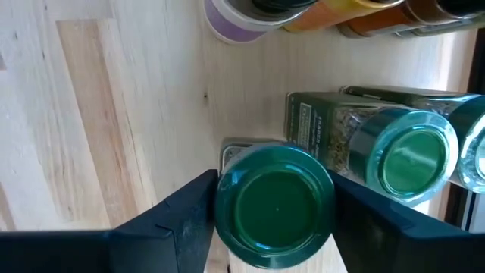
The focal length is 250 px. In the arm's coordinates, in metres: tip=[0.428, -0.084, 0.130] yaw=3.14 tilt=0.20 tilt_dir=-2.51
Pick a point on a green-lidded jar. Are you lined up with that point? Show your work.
Green-lidded jar: at (274, 206)
Where the gripper would land: (271, 178)
Offset right in the picture ≈ -0.006 m
Offset up in the picture ≈ 0.001 m
Picture right, in the arm's axes = (cos(yaw), sin(yaw)) = (cos(3.14), sin(3.14)) = (-1.000, 0.002)
Picture up, in the arm's axes = (-sin(yaw), cos(yaw)) = (-0.002, -1.000)
Move = offset right · picture right + offset up · picture up = -0.006 · (-1.000, 0.002) + 0.001 · (-0.002, -1.000) = (0.006, -0.001) m
New position = tip + move = (0.428, -0.084) + (0.006, -0.001) = (0.434, -0.085) m
Distance to move = √(0.006² + (-0.001)²) = 0.006 m
Lined up (within 0.02 m)? 0.006 < 0.02, so yes
